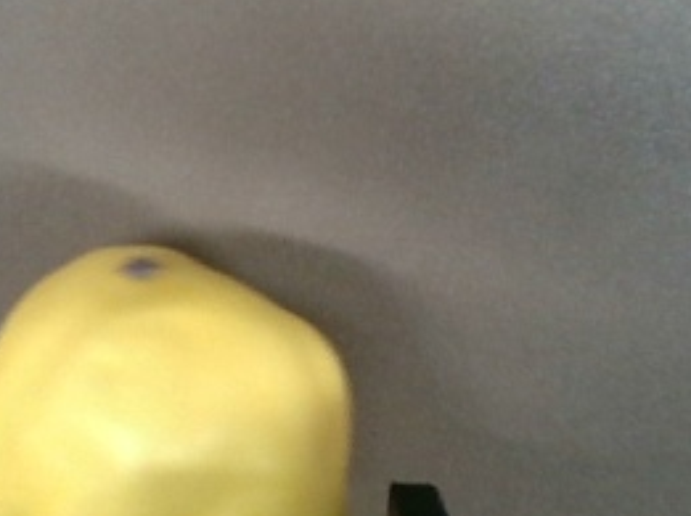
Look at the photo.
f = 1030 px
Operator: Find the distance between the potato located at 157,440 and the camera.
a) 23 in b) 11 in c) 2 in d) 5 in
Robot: d
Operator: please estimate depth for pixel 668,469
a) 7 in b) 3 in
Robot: a
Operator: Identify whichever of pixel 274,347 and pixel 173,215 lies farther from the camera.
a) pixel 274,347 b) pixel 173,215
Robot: b
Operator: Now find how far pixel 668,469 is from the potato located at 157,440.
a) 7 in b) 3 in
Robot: b
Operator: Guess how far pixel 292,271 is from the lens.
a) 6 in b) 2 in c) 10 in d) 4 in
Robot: a
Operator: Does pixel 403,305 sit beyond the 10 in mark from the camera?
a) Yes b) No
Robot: b
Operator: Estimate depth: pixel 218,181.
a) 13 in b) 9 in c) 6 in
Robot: c
